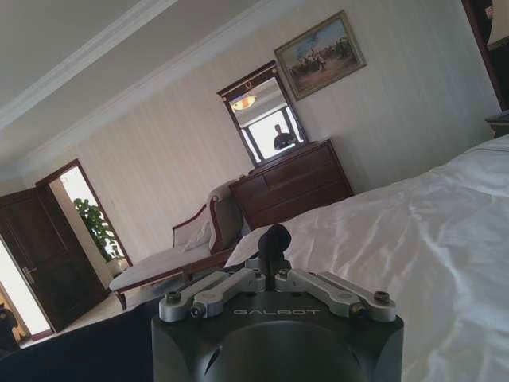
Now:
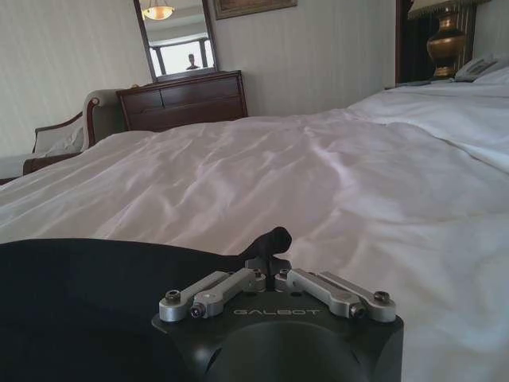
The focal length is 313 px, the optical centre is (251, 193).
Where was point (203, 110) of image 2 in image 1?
[304, 182]
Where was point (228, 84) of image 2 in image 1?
[321, 153]
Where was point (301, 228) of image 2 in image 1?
[432, 340]
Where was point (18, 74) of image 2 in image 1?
[156, 188]
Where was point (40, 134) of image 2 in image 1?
[176, 231]
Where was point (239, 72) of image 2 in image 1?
[328, 140]
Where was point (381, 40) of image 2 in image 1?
[466, 66]
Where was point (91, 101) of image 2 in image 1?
[212, 199]
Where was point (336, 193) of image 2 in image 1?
[454, 300]
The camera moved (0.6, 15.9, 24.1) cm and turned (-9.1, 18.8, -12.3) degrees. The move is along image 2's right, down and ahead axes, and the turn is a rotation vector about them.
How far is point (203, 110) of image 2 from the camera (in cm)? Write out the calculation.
Same point in image 1: (304, 182)
Lens distortion: small
Corrected for the turn = (304, 182) rotated by (9.1, -18.8, 12.3) degrees = (208, 132)
Disparity in y = 132 - 110 = 22 px
Pixels from centre = 132 - 193 = -61 px
Depth = (focal length · move down - pixels from centre · move ahead) / disparity = (313 · 15.9 - (-61) · 24.1) / 22 = (4976.7 - (-1470.1)) / 22 = 6446.8 / 22 = 293.0 cm
